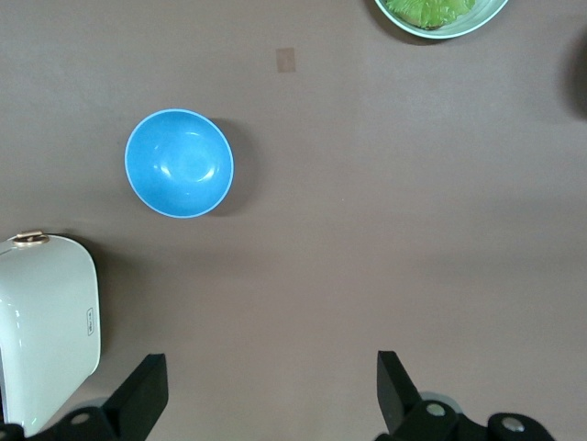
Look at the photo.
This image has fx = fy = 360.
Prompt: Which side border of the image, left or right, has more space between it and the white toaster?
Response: Right

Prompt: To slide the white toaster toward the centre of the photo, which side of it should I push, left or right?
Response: Left

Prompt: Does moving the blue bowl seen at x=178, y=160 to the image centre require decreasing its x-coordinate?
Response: No

